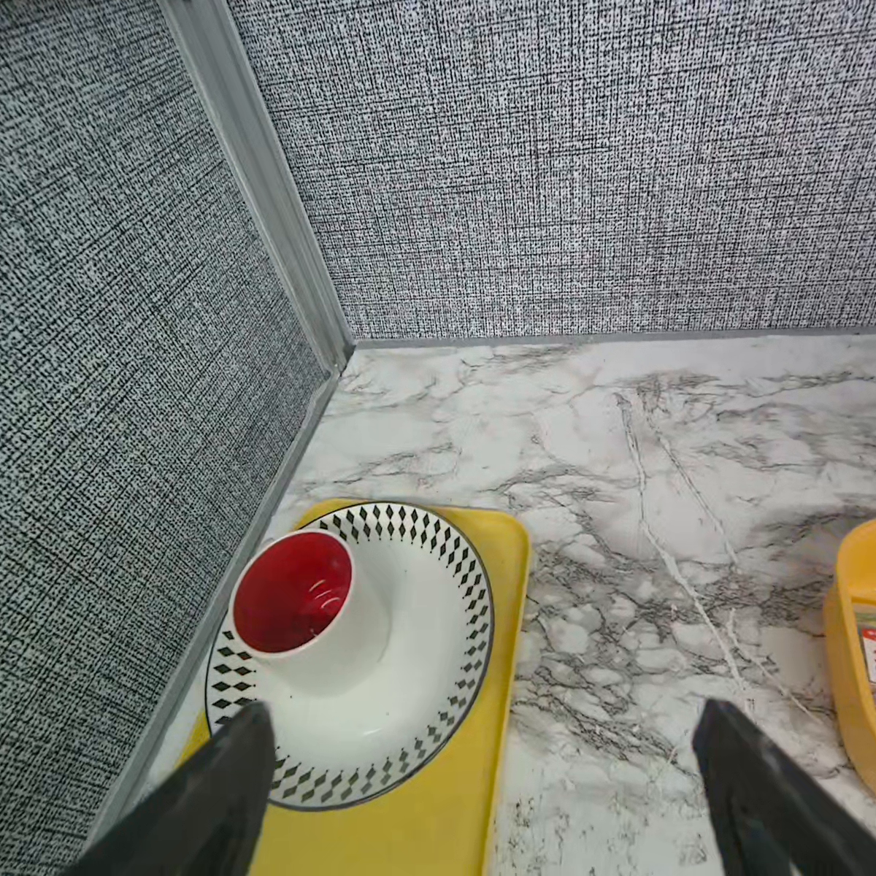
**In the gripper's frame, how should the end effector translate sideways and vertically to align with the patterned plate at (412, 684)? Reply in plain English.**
It's 4.4 centimetres to the left and 20.1 centimetres down in the gripper's frame.

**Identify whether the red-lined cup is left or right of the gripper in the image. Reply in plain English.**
I'd say left.

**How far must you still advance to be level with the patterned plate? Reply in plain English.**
16.9 centimetres more.

